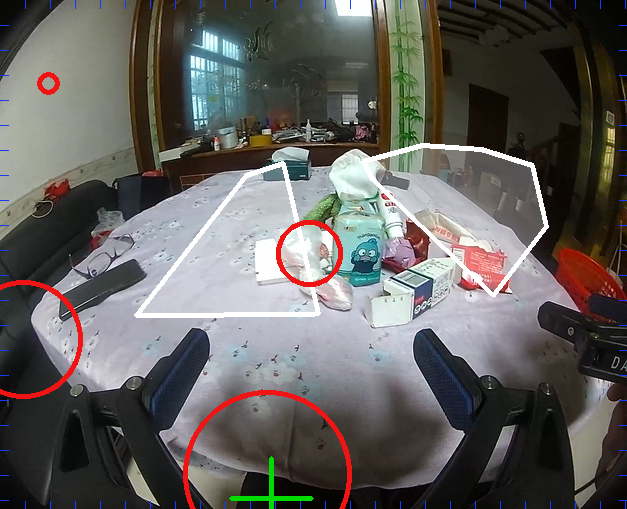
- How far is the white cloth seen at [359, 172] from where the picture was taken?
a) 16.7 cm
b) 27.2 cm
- b
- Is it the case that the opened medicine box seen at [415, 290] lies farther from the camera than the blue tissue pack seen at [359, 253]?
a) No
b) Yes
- a
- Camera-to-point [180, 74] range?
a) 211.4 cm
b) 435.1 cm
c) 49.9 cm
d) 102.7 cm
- d
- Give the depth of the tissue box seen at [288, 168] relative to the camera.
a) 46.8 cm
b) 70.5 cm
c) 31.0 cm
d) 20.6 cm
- b
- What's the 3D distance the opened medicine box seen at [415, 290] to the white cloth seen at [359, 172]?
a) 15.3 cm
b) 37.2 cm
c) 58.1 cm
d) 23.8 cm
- a
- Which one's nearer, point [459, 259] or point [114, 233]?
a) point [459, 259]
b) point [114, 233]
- a
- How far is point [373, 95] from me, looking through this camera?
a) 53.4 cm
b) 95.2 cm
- b
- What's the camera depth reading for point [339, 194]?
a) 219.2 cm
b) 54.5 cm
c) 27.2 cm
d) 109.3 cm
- c
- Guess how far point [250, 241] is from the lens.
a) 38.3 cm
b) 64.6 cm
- a
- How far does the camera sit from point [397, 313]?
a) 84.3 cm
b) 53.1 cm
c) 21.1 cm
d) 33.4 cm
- c
